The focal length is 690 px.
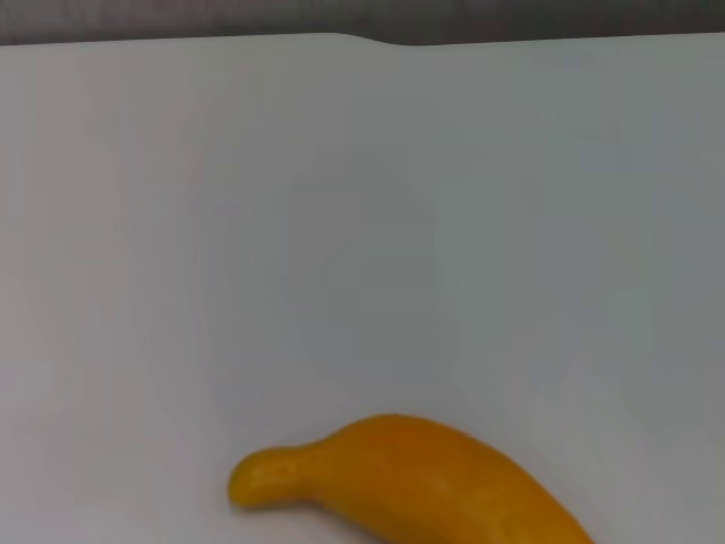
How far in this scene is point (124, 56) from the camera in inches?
16.97

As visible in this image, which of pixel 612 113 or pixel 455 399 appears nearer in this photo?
pixel 455 399

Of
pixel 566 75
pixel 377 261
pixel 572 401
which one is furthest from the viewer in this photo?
pixel 566 75

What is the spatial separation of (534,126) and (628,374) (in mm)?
161

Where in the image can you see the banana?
[419, 476]

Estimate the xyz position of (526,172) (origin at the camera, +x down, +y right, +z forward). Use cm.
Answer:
(-5.2, 8.8, 35.5)

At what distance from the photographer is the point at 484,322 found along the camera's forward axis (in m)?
0.291

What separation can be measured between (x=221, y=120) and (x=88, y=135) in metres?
0.071

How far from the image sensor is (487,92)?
40.2 centimetres

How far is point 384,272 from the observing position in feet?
1.018

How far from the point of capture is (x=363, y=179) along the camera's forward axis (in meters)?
0.352

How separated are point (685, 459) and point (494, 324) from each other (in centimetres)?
8.5

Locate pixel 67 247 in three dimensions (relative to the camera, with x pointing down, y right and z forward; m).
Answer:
(-0.013, -0.133, 0.322)

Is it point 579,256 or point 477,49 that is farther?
point 477,49

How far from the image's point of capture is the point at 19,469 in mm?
245

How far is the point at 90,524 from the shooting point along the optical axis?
0.231 m

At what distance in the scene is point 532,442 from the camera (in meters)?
0.252

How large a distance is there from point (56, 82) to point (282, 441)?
0.916 feet
